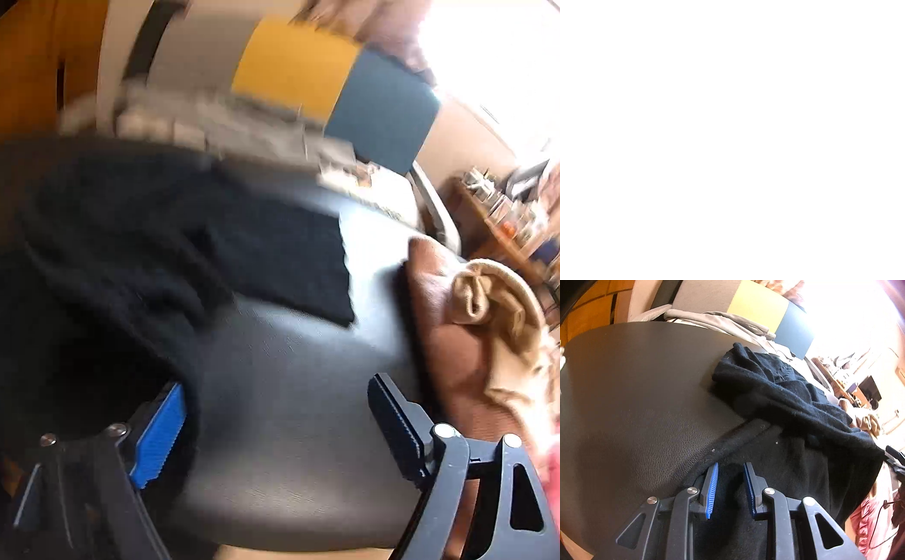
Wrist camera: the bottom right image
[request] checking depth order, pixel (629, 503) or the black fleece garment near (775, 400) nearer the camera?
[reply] Weighing pixel (629, 503) against the black fleece garment near (775, 400) for camera distance, the nearer is pixel (629, 503).
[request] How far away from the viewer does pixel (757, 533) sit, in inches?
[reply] The range from the camera to pixel (757, 533) is 3.9 in.
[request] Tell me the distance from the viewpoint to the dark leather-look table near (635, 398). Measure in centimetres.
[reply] From the viewpoint of this photo, the dark leather-look table near (635, 398) is 13.5 cm away.
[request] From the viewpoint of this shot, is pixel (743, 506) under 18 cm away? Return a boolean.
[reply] true
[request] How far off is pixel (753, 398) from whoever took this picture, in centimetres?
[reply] Relative to the camera, pixel (753, 398) sits at a depth of 16.3 cm.
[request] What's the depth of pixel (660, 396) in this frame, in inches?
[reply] The depth of pixel (660, 396) is 6.0 in.
